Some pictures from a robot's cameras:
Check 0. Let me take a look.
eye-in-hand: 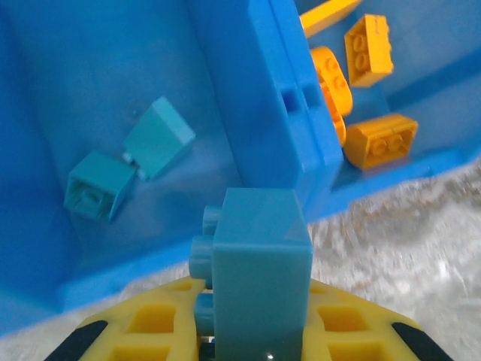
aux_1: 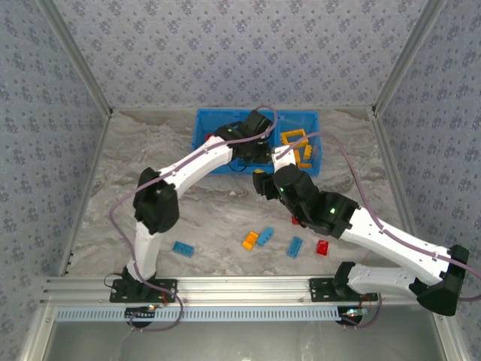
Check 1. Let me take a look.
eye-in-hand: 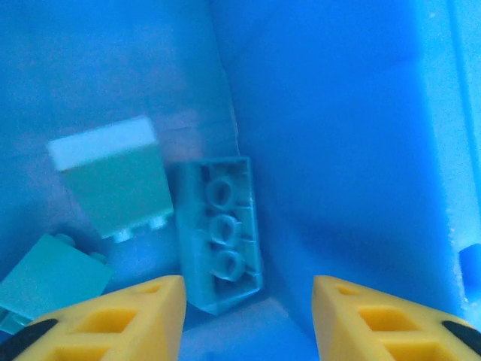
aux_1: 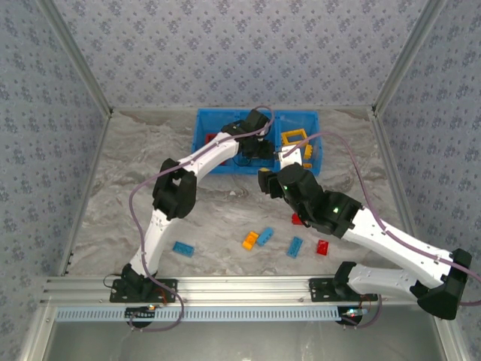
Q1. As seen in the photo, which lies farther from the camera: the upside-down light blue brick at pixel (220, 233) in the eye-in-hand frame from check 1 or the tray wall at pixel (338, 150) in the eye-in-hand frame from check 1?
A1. The upside-down light blue brick sits farther back.

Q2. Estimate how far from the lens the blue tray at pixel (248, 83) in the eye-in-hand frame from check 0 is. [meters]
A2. It's 0.157 meters away.

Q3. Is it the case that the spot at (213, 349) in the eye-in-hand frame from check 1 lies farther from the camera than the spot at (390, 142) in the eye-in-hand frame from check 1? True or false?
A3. True.

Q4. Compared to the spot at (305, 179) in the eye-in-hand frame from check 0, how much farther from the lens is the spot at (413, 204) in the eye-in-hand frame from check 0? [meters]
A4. I'd say 0.134 meters.

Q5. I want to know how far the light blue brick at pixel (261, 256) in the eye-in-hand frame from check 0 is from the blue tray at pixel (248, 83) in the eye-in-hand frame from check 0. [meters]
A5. About 0.122 meters.

